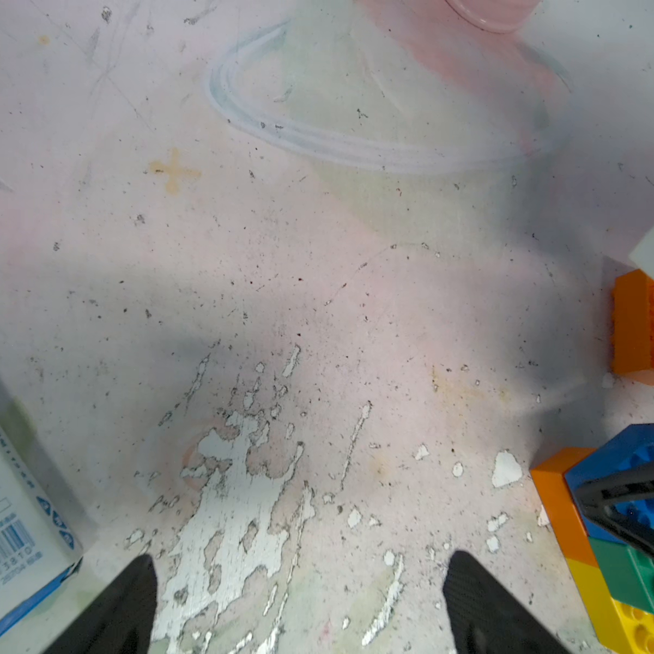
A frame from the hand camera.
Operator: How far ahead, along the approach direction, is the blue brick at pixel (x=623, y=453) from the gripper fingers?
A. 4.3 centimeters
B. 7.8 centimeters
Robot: B. 7.8 centimeters
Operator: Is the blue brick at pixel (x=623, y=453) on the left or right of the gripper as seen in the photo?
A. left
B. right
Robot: B. right
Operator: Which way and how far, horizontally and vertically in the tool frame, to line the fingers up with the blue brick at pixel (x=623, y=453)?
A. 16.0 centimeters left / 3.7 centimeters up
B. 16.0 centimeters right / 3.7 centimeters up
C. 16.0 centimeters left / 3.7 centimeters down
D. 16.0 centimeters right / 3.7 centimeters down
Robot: D. 16.0 centimeters right / 3.7 centimeters down
